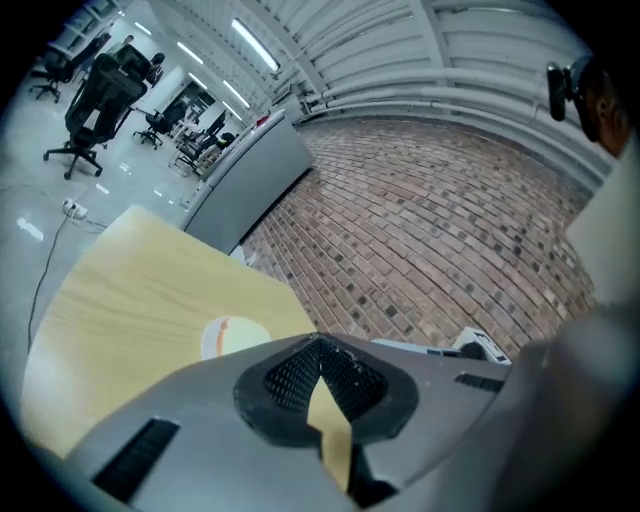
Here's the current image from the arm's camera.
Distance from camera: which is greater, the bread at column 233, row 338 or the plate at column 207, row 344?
The bread
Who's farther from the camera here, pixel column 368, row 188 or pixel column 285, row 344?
Pixel column 368, row 188
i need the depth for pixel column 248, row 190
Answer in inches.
47.7 inches
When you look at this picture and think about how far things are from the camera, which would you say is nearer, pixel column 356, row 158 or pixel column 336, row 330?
Pixel column 336, row 330
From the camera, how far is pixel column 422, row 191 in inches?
28.7 inches
